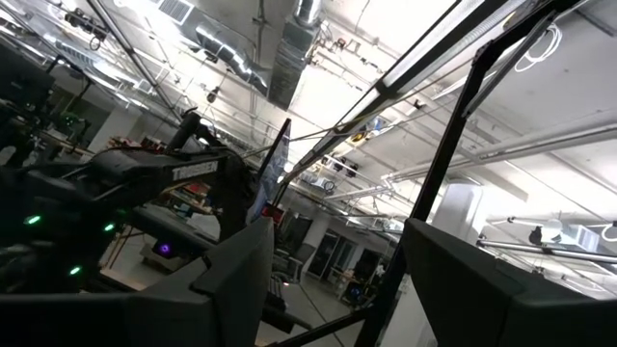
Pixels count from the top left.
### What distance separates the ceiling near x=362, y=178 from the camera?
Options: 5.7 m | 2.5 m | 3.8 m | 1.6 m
5.7 m

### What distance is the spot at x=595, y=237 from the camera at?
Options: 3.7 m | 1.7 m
3.7 m

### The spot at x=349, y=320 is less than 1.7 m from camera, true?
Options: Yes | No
Yes

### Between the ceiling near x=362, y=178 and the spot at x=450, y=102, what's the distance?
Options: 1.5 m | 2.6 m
2.6 m

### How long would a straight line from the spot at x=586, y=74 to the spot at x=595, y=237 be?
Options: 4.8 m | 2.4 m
2.4 m

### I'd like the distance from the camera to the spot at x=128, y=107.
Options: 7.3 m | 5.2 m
5.2 m

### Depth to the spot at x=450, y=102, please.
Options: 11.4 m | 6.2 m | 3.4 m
3.4 m

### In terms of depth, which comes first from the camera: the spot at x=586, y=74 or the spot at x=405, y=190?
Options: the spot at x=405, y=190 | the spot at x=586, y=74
the spot at x=586, y=74

